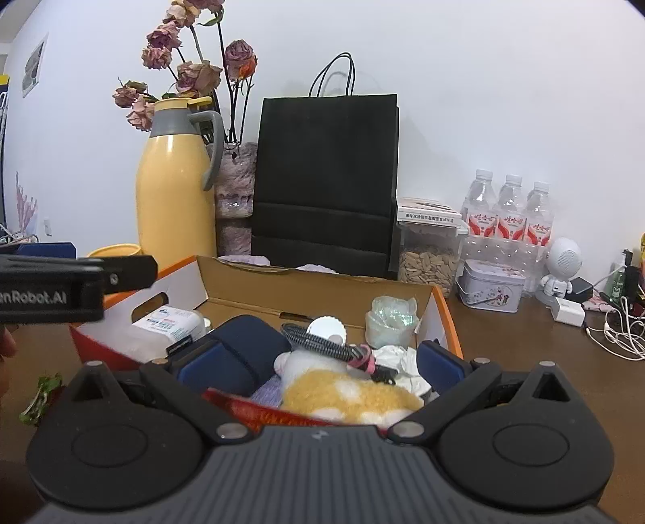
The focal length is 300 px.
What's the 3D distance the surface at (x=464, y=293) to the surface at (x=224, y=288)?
That's roughly 37.9 centimetres.
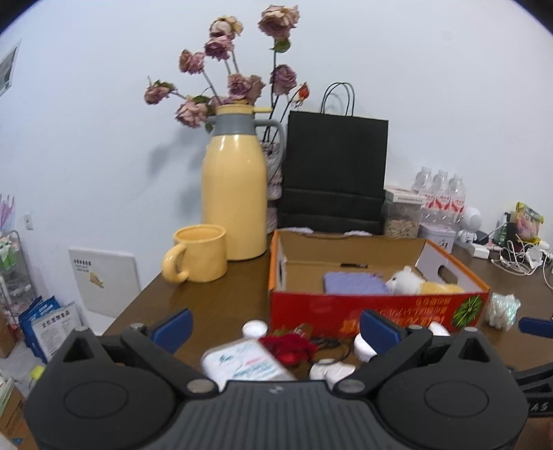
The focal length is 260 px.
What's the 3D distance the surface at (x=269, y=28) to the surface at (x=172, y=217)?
That's roughly 64.1 centimetres.
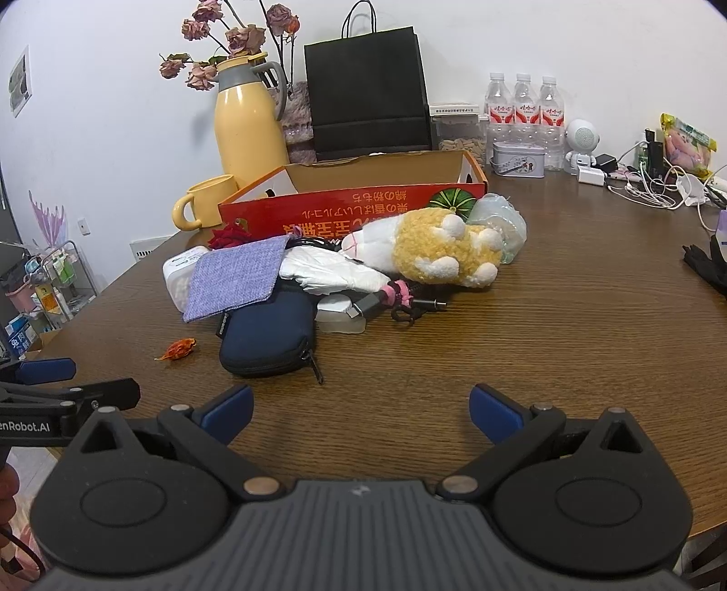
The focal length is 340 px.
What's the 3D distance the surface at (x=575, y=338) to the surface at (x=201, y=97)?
That's roughly 106.9 centimetres.
